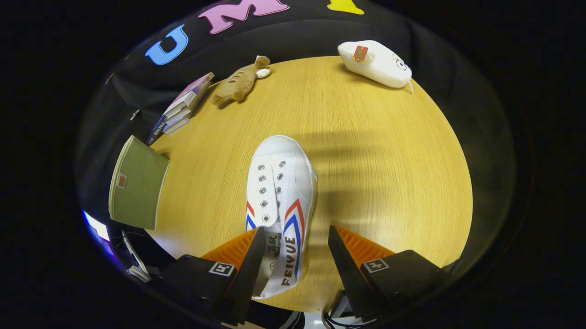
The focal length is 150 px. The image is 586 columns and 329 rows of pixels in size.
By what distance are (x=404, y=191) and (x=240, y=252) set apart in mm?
208

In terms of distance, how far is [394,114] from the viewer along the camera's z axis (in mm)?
220

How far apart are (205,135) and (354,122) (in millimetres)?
367

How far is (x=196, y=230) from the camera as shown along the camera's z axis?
0.754 feet

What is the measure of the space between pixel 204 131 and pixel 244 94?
163 mm

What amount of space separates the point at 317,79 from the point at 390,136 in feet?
0.867

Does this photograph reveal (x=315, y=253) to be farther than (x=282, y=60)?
No

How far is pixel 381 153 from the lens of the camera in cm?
19.8

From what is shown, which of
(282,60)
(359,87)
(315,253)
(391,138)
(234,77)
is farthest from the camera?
(282,60)

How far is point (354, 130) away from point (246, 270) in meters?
0.252

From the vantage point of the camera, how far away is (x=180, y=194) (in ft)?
0.928

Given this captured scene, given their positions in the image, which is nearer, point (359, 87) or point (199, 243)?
point (199, 243)

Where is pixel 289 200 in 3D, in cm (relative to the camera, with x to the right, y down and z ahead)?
(-0.9, 3.7, 15.6)

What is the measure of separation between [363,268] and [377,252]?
2.6cm

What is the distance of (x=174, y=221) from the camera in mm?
256

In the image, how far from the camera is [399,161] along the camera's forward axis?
18.5 cm

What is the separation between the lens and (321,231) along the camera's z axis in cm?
17.7

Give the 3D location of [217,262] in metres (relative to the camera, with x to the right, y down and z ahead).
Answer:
(-0.051, 0.068, 0.068)

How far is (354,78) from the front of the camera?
29.5cm

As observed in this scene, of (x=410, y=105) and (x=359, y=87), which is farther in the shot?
(x=359, y=87)

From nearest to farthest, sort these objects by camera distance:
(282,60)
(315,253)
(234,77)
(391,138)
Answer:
(315,253) < (391,138) < (234,77) < (282,60)

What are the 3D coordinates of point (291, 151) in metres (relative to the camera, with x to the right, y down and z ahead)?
(-0.007, -0.028, 0.187)

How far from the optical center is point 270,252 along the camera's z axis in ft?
0.449
